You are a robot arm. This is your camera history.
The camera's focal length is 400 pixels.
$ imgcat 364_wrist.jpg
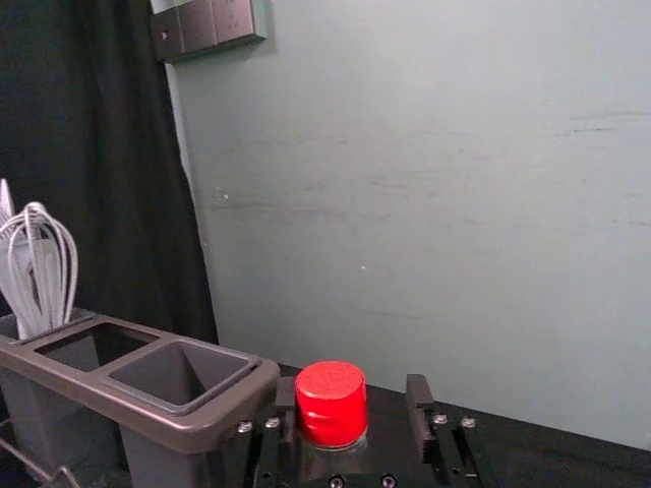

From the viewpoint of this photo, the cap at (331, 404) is 0.159 meters away.
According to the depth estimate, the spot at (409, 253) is 0.718 meters from the camera.
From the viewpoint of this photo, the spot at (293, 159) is 0.785 meters away.
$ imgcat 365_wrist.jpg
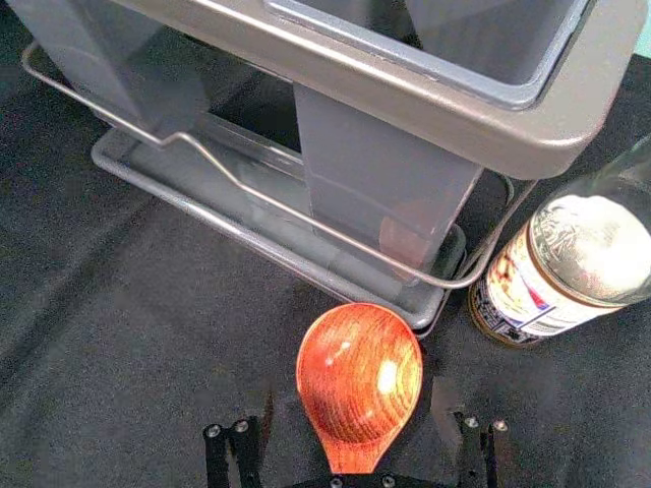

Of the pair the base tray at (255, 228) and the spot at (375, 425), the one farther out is the base tray at (255, 228).
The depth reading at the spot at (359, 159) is 0.126 meters.
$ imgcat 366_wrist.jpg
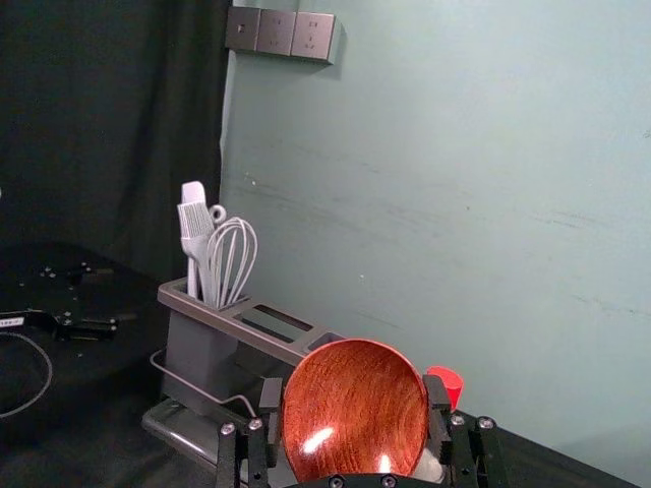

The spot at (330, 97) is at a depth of 0.875 meters.
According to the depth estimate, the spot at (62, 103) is 0.756 meters from the camera.
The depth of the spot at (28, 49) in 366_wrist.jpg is 0.694 meters.
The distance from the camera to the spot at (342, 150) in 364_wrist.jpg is 0.732 meters.
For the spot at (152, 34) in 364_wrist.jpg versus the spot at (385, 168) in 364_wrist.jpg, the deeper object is the spot at (152, 34) in 364_wrist.jpg.
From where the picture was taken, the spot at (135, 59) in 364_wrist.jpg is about 0.829 meters away.
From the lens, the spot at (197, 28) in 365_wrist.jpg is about 0.101 meters away.
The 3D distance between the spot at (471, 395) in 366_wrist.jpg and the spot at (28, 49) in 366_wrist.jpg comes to 1.084 meters.
